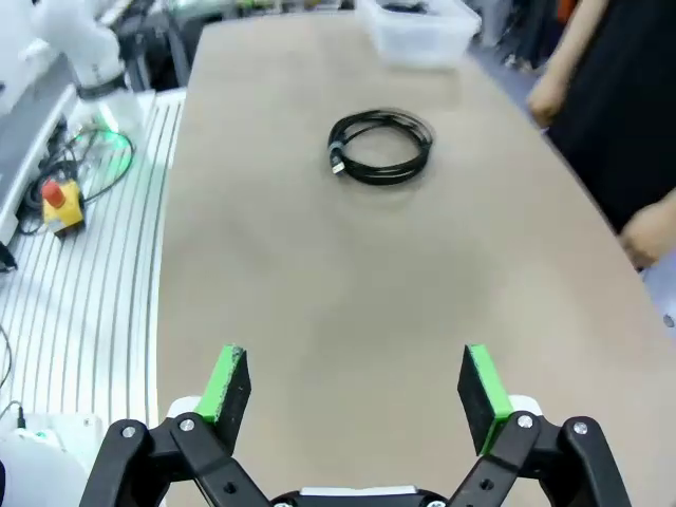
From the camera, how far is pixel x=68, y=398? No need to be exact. 17 inches.
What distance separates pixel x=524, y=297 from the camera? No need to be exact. 15 inches.
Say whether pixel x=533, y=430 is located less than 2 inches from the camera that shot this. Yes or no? No.
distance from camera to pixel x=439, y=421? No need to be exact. 12 inches.
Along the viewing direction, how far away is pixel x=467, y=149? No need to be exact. 21 inches.
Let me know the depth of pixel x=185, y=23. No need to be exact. 60 inches.
